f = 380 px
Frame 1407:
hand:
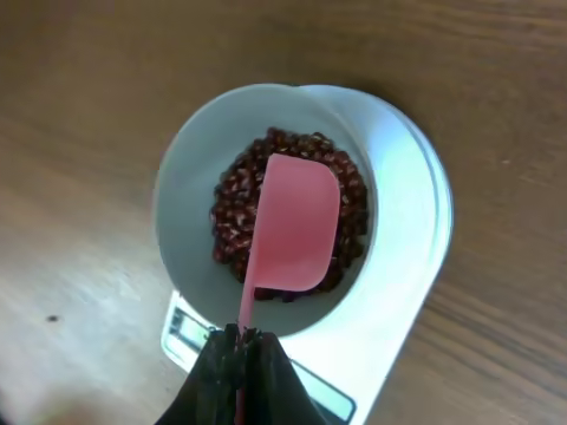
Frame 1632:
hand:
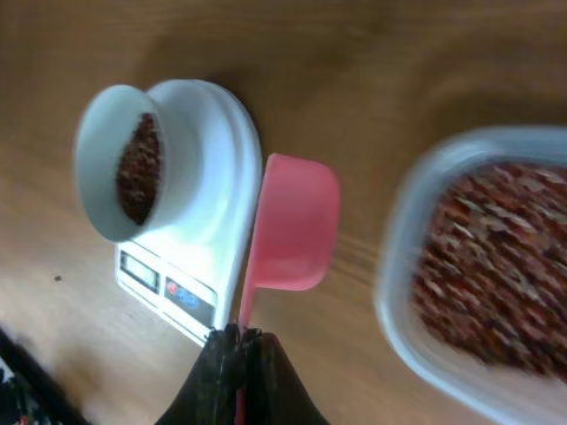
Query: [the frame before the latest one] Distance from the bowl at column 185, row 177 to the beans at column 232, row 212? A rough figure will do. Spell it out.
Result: three centimetres
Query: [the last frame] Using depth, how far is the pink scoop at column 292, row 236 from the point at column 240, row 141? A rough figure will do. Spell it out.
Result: nineteen centimetres
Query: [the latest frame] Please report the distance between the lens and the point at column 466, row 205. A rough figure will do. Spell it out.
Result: eighteen centimetres
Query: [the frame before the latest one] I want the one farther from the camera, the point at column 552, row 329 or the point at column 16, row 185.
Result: the point at column 16, row 185
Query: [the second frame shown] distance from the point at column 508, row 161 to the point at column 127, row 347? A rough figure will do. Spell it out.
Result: forty-one centimetres
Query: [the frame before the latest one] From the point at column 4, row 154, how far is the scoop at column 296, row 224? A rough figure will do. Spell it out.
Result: forty-seven centimetres
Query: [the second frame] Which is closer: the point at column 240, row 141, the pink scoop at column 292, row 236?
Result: the pink scoop at column 292, row 236
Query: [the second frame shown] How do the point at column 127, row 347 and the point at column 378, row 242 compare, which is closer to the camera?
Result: the point at column 378, row 242
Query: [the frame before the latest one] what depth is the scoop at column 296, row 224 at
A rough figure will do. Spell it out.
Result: eleven centimetres
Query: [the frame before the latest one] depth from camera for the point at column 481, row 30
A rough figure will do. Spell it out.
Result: twenty-two centimetres
